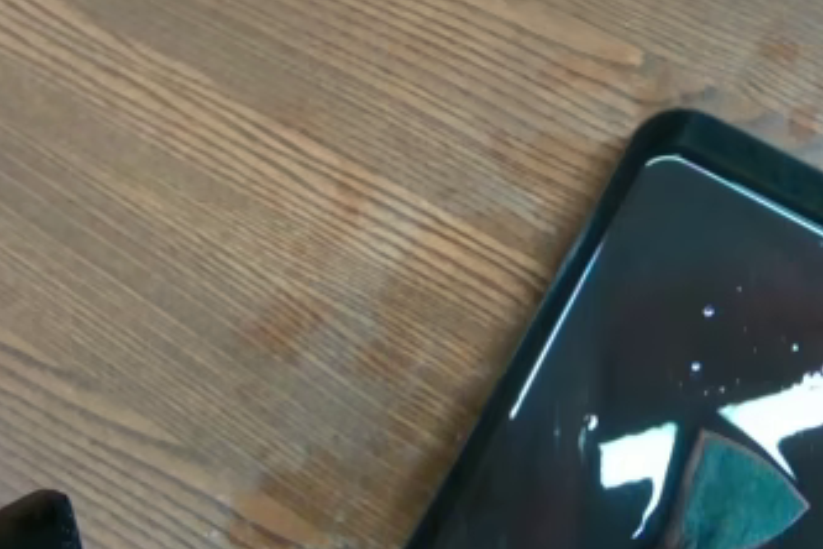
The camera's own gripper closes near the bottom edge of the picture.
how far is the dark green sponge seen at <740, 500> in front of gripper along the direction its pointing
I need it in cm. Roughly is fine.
21
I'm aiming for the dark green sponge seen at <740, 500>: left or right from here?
right
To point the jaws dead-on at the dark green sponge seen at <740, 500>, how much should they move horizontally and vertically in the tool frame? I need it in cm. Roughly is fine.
right by 12, down by 19
